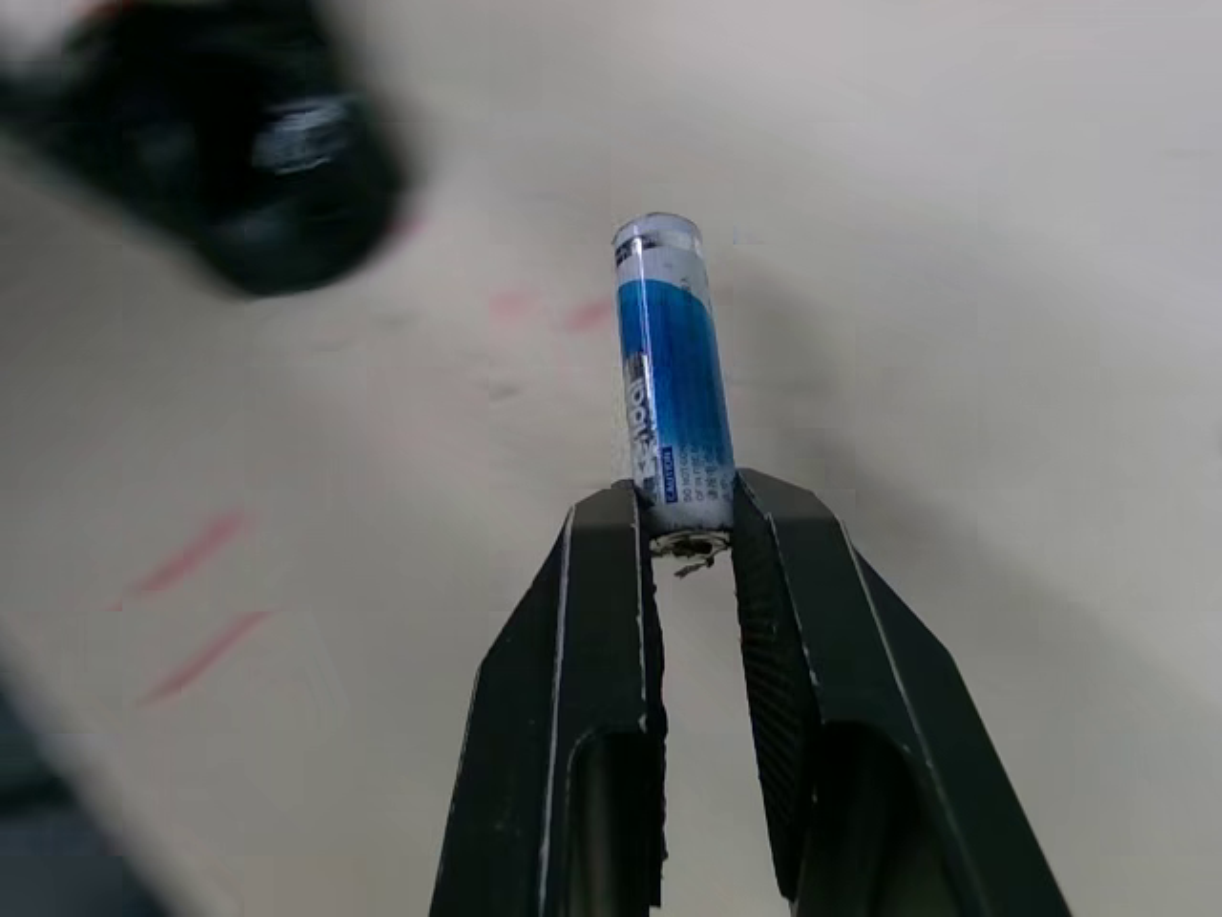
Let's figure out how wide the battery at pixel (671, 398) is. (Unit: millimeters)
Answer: Close to 14 millimeters.
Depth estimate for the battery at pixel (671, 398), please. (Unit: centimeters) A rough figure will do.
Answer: I'd say 10 centimeters.
